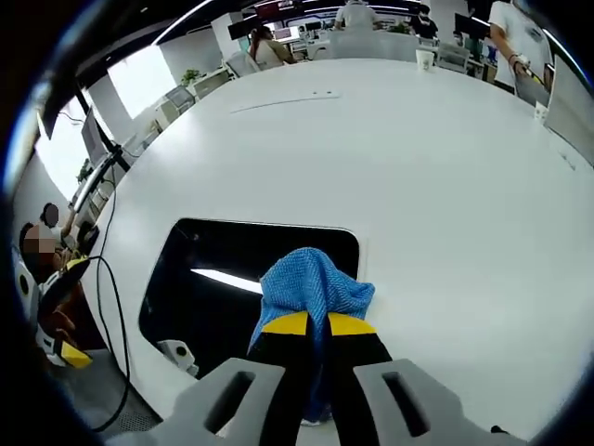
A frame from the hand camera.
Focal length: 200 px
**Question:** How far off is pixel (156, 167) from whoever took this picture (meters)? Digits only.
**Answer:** 0.374

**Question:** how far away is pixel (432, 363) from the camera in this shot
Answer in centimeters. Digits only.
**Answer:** 9.1

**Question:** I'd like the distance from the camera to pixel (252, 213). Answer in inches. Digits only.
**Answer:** 7.8

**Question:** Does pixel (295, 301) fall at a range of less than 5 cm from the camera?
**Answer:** No.

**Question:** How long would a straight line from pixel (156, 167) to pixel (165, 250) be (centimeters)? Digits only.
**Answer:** 32.6

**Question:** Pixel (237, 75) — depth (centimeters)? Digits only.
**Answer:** 151.4

